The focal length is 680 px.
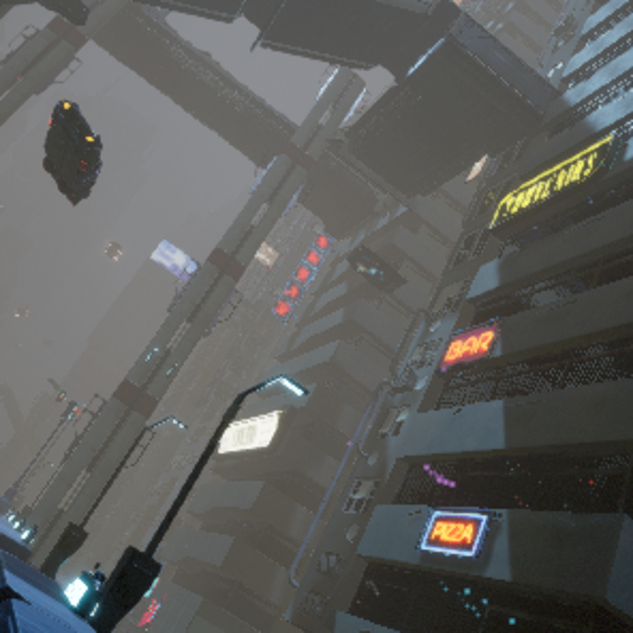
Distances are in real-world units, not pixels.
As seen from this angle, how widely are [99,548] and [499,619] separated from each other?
6663 centimetres

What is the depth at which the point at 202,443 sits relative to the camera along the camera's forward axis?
2634 inches

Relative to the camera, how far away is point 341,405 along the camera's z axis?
39484mm

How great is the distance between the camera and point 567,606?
13.4 m

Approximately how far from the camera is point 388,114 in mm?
34044

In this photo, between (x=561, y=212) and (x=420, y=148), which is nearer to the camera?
(x=561, y=212)

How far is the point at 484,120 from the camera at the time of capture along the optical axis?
3124cm

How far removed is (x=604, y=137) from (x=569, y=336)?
906 centimetres

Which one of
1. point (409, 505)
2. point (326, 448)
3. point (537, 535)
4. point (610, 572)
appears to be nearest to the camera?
point (610, 572)

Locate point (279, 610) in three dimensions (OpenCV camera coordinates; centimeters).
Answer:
(-190, 1423, 3615)

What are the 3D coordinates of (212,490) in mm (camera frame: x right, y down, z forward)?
(-6447, 10423, 43976)

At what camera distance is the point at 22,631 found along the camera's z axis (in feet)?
17.0

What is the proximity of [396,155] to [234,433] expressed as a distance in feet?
68.4

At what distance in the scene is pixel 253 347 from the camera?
7185 cm

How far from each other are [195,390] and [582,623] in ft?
232

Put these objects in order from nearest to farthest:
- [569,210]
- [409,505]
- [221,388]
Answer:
[409,505] < [569,210] < [221,388]

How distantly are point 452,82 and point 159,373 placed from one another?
20750 millimetres

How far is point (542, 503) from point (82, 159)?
14.6 metres

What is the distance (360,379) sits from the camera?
132ft

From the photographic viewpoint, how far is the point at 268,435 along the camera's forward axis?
39.5 m

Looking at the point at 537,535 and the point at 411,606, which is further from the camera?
the point at 411,606

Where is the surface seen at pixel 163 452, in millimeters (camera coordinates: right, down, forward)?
(-16987, 14460, 78085)
